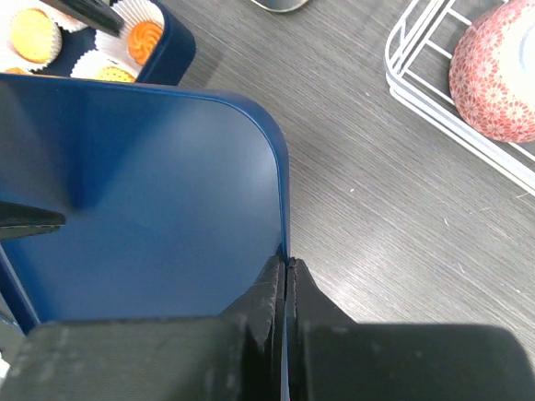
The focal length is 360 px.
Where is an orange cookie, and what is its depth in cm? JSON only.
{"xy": [145, 36], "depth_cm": 33.7}
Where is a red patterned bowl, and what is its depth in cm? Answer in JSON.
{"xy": [519, 64], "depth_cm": 25.6}
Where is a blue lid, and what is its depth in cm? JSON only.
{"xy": [166, 179], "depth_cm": 14.8}
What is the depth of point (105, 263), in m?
0.19
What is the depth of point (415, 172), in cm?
34.3
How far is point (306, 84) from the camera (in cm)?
34.3
